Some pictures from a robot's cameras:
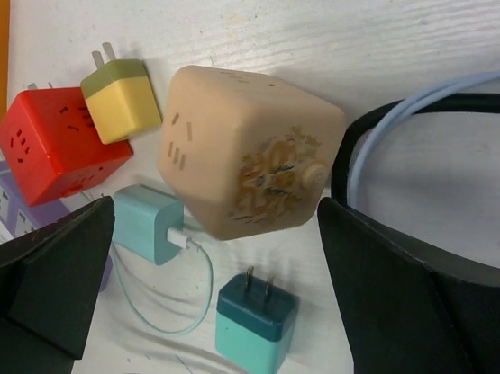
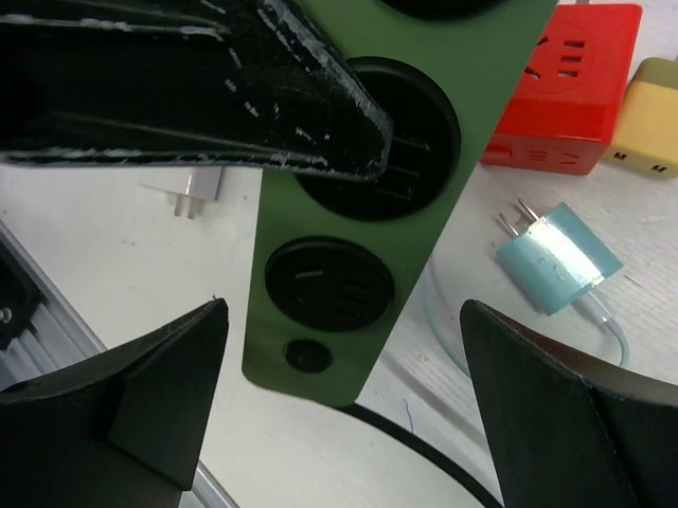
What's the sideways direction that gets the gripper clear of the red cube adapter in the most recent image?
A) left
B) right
A)
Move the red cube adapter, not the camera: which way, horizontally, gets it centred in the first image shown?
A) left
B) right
B)
